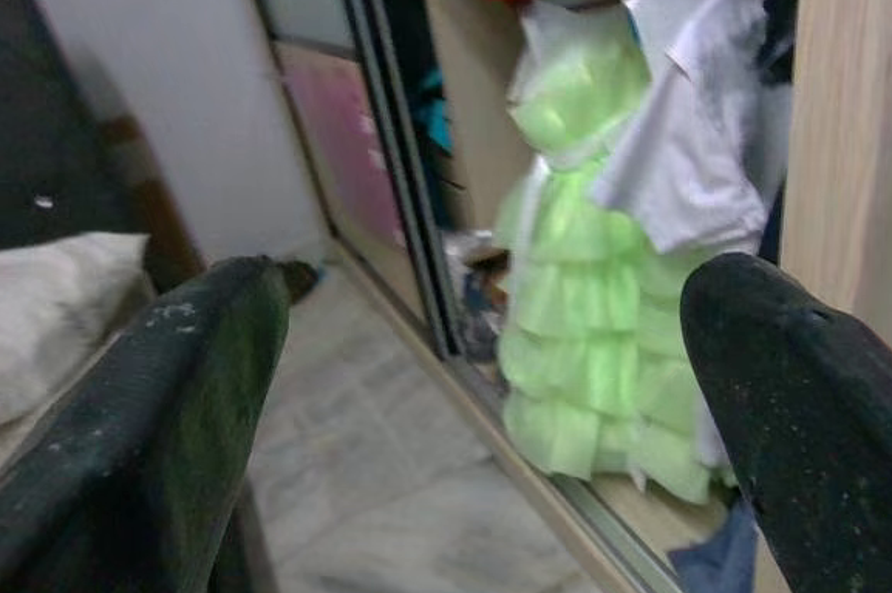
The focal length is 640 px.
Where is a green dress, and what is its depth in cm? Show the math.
Location: (605, 394)
Opposite edges: (587, 32), (607, 471)
Size in pixels = √((607 − 587)² + (471 − 32)²) = 439 px
Actual size ≈ 56.7 cm
Distance from the camera = focal length × actual size / size in pixels = 640 × 56.7 / 439 = 82.7 cm
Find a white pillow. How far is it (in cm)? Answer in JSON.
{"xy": [31, 309], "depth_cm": 87.3}
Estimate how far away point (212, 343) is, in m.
0.070
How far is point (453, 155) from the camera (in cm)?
103.3
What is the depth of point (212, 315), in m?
0.073
